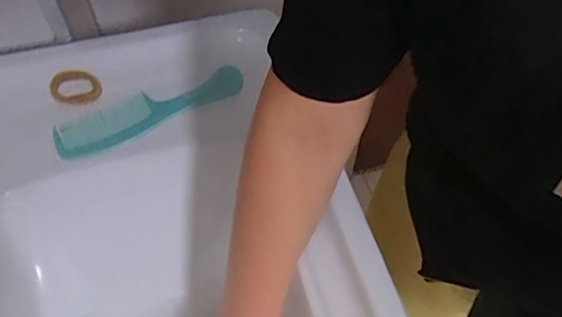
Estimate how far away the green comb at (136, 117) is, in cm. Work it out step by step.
Endpoints: (55, 148), (242, 72)
Actual size ~ 23.0 cm
Size in the image = sqrt((242 - 55)**2 + (148 - 72)**2) = 202 px
Focal length ~ 520 px
Depth = focal length * actual size / size in the image = 520 * 23.0 / 202 = 59.2 cm
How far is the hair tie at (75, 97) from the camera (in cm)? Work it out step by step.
Endpoints: (49, 87), (102, 87)
Actual size ~ 6.1 cm
Size in the image = 102 - 49 = 53 px
Depth = focal length * actual size / size in the image = 520 * 6.1 / 53 = 59.8 cm
